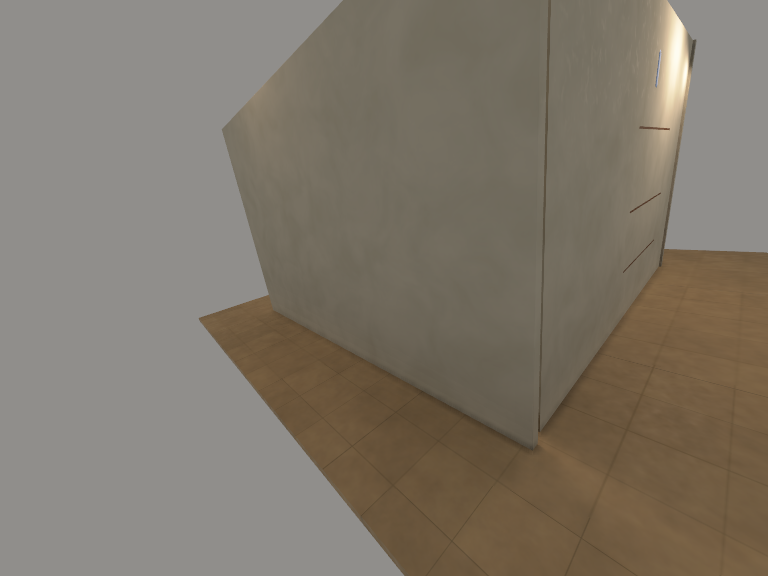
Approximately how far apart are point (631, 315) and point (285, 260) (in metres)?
3.219

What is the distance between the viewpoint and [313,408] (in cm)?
195.4

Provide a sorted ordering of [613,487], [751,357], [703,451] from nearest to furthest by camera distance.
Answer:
[613,487], [703,451], [751,357]

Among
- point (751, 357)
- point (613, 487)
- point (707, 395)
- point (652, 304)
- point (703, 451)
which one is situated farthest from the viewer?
point (652, 304)

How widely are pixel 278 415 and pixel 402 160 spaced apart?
174.2 centimetres

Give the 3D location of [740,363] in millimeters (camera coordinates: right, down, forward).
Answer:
(2158, 457, 1776)

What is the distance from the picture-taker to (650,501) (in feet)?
3.769

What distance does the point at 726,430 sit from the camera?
1382mm

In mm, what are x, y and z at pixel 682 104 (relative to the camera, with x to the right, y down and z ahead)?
(2927, -1799, 2877)

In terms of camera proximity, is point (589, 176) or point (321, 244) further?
point (321, 244)

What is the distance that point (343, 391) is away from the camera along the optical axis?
207.8cm

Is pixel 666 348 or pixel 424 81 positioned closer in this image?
pixel 424 81

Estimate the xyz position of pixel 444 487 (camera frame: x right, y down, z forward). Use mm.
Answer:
(272, 898, 1320)

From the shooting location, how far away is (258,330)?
11.018 ft

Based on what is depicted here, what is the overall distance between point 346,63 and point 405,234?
3.108ft

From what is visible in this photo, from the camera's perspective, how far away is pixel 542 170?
1.055m

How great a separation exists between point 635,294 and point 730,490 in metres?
1.992

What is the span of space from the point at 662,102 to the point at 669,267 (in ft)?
6.415

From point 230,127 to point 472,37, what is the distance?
113.38 inches

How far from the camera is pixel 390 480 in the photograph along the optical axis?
1.390m

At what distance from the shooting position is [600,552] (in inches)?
40.27

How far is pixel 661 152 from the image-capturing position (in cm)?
254.1

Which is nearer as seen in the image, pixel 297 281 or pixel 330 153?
pixel 330 153
